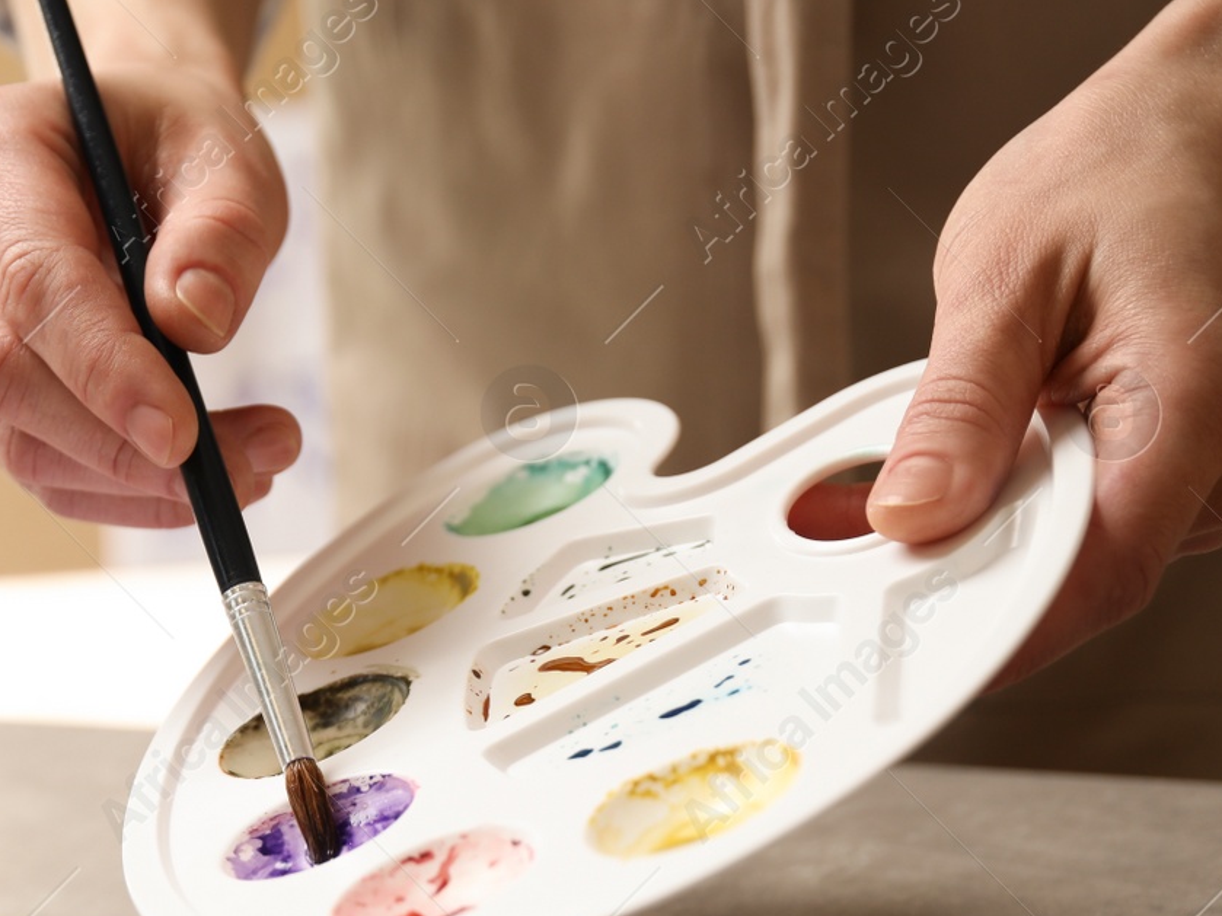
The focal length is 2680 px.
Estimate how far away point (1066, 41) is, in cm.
71.9
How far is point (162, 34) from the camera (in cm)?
73.3
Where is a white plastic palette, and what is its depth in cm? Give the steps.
Pixel: (580, 686)
Endpoints: (133, 875), (1090, 476)
Size in pixels = sqrt((1090 - 133)^2 + (875 - 476)^2) = 1037 px
Real size ≈ 20.0 cm
Distance from the camera = focal length * real size / size in pixels = 2680 * 20.0 / 1037 = 51.7 cm
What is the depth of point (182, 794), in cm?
56.1
